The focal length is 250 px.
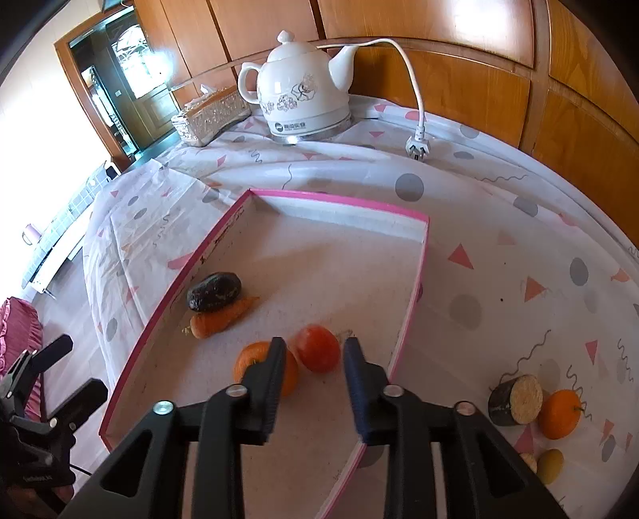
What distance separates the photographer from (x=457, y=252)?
0.19 meters

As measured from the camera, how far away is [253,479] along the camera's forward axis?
0.400ft

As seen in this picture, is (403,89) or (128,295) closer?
(128,295)

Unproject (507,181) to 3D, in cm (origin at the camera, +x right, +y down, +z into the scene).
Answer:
(24.5, -12.3, 22.2)

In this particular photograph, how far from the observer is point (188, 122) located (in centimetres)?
41.4

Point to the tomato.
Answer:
[318,348]

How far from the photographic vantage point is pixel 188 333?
7.69 inches

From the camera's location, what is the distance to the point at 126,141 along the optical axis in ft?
8.57

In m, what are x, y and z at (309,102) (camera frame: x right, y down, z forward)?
(-0.007, -0.260, 0.295)

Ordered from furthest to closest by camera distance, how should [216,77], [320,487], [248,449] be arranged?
[216,77]
[248,449]
[320,487]

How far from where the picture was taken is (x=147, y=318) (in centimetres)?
21.7

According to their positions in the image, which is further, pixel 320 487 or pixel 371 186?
pixel 371 186

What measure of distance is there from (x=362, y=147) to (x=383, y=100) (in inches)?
7.20

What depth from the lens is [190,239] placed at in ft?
0.90

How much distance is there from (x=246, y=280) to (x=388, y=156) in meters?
0.20

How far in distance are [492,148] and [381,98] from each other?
0.707 ft

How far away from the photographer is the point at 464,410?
0.205 feet

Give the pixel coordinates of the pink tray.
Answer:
(415, 280)

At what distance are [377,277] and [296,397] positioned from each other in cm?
10.9
